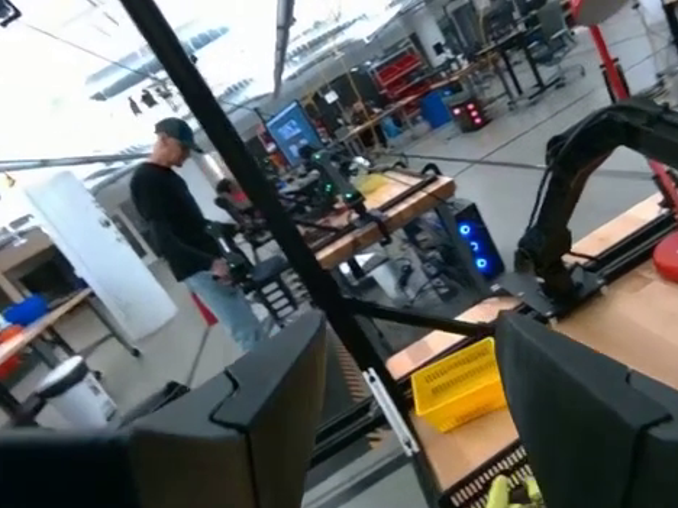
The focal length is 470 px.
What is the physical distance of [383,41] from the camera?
5388 millimetres

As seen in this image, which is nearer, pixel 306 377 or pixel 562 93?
pixel 306 377

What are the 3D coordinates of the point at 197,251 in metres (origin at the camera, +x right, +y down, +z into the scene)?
(-0.655, -0.014, 2.244)

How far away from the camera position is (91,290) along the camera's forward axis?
5.466 metres

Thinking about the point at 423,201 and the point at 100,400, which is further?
the point at 100,400

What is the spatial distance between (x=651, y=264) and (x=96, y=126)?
5.318 meters

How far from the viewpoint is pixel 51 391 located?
13.161 feet

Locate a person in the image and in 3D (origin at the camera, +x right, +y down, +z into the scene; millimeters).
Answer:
[186, 212], at (-716, -199, 2269)

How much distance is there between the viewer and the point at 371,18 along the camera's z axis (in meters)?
5.252

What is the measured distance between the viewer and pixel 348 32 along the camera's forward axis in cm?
522.0

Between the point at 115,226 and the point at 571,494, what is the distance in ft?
19.353

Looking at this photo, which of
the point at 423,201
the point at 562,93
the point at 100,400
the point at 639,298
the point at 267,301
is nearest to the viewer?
the point at 639,298

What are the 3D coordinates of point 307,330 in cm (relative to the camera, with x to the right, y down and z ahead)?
(-0.6, 1.5, 9.3)

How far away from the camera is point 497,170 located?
4.629 m

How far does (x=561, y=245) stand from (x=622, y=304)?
140mm

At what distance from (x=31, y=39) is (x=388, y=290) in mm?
3371

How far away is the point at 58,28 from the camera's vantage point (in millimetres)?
3862

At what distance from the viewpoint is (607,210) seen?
9.360 ft
